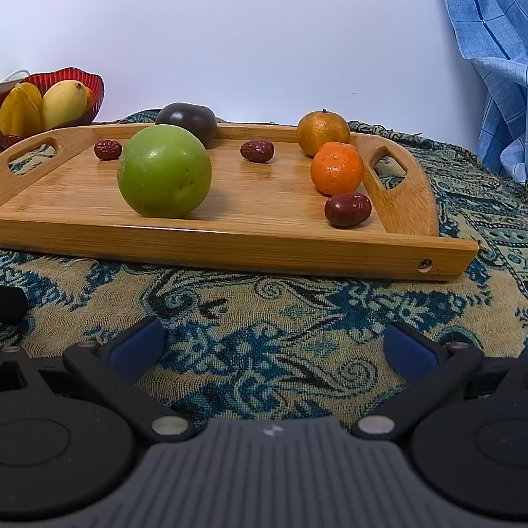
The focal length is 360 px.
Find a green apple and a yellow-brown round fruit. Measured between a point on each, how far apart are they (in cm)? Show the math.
Green apple: at (164, 168), depth ≈ 18.6 cm
Yellow-brown round fruit: at (319, 128), depth ≈ 32.1 cm
Offset across the image ≈ 12.2 cm
Depth offset = 32.1 − 18.6 = 13.5 cm
Distance = √(offset across the image² + depth offset²) = √(12.2² + 13.5²) = 18.2 cm
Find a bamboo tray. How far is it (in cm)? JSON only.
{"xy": [245, 239], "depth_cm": 17.6}
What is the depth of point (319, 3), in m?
0.571
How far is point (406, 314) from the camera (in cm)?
16.9
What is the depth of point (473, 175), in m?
0.404
